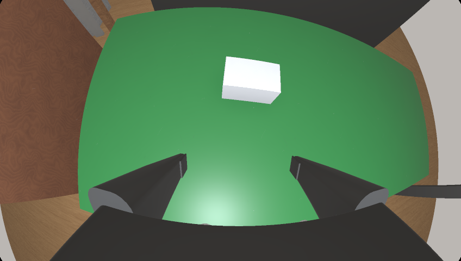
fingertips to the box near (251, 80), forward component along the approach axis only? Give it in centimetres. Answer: 11.8 cm
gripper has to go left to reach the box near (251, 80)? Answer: no
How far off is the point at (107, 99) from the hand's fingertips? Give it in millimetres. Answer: 308 mm
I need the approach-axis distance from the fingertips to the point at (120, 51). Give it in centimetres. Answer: 19.4 cm
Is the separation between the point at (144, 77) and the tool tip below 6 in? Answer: no
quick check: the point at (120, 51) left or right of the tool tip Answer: left
